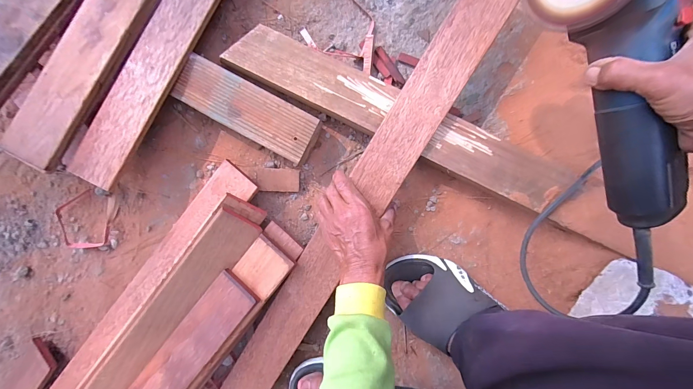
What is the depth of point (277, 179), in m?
0.44
